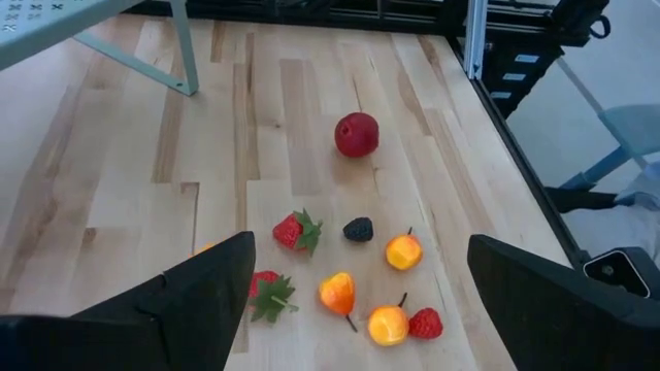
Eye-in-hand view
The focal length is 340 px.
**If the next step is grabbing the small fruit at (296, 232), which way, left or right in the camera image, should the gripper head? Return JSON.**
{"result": "left"}

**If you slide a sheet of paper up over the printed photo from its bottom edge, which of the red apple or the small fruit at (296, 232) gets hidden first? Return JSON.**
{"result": "the small fruit"}

